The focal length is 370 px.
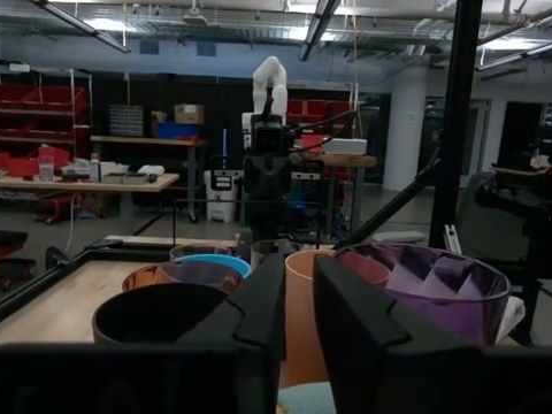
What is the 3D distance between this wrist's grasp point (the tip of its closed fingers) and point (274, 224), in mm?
642

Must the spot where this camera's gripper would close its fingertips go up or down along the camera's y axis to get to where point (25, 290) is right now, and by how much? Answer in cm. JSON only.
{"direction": "down", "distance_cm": 11.1}

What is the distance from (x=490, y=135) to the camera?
5716 mm

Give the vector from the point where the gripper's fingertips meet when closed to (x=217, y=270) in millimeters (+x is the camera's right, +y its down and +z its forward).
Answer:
(-69, 46, 273)

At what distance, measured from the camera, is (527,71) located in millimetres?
5577

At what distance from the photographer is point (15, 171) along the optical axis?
7.757ft

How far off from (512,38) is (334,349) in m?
6.572

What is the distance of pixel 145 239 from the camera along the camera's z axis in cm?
89.3

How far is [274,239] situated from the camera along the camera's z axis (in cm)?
75.9

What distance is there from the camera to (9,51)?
17.838ft

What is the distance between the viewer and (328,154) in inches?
100.02

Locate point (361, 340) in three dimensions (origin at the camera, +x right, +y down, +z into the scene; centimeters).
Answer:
(1.6, 2.5, 6.9)

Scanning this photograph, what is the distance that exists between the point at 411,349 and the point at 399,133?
6071 millimetres

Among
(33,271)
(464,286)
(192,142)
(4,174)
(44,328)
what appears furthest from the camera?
(192,142)

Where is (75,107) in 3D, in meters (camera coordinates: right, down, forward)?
(-2.431, -1.205, 4.463)

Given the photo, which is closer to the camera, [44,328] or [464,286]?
[464,286]

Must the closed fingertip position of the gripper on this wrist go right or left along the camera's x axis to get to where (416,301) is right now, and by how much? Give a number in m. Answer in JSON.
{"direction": "right", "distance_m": 0.061}

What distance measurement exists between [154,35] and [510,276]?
590.0 cm

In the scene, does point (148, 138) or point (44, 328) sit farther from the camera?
point (148, 138)

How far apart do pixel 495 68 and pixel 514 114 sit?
752mm

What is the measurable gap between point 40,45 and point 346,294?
6869mm

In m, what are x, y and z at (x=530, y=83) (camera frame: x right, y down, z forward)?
(3.812, -1.850, 5.581)

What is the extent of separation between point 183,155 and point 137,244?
4080mm

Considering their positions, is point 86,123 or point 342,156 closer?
point 342,156

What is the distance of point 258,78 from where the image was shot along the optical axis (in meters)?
2.473

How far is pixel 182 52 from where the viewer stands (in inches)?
218.84

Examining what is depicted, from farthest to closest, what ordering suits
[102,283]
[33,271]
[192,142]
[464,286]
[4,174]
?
[192,142], [33,271], [4,174], [102,283], [464,286]
